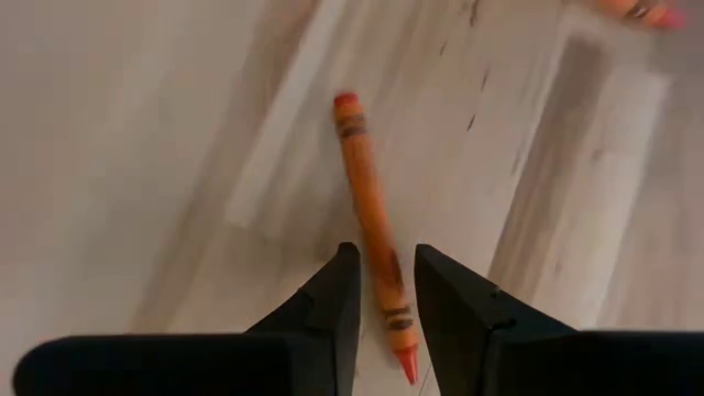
camera range to the orange crayon at pixel (373, 221): 0.108 m
the spot at pixel (485, 311) z-depth: 0.065 m
depth of the spot at pixel (262, 132): 0.108 m
Euclidean distance the spot at pixel (262, 132) to the orange crayon at pixel (373, 221): 0.043 m
3D dist the spot at pixel (525, 292) to the spot at pixel (263, 189): 0.089 m
